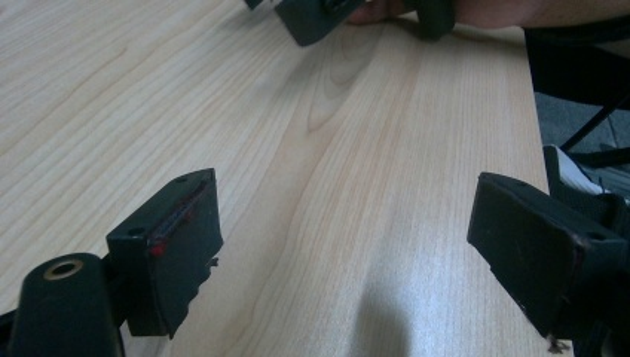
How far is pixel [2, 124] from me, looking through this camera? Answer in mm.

153 millimeters

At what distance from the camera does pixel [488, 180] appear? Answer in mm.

91 millimeters

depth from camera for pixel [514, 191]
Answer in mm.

83 millimeters

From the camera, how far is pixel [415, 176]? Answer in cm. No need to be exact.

16 centimeters

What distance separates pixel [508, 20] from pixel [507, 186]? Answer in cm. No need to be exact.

20 centimeters

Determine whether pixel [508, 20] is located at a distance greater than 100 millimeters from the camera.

Yes

